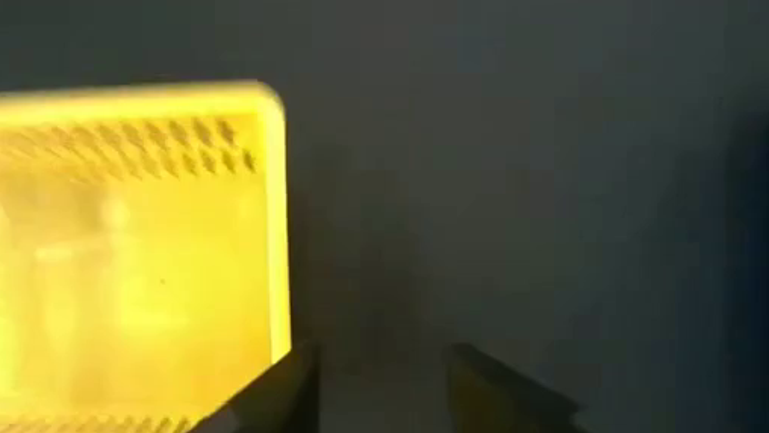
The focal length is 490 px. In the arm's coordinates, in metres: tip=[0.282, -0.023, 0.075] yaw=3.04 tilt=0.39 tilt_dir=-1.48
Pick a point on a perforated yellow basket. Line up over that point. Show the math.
Perforated yellow basket: pixel (65, 273)
Where the gripper would land: (383, 335)
Offset right in the picture ≈ -0.124 m
Offset up in the picture ≈ 0.024 m
Picture right, in the arm's axes = (cos(yaw), sin(yaw)) = (cos(3.04), sin(3.04)) = (-0.995, 0.101)
Picture up, in the arm's axes = (-sin(yaw), cos(yaw)) = (-0.101, -0.995)
Move = offset right × picture right + offset up × picture up = -0.124 × (-0.995, 0.101) + 0.024 × (-0.101, -0.995) = (0.121, -0.036) m
Goal = tip + move = (0.282, -0.023) + (0.121, -0.036) = (0.403, -0.059) m
Length of the move = √(0.121² + (-0.036)²) = 0.126 m
Lined up to begin with (within 0.02 m)? 0.126 ≥ 0.02, so no
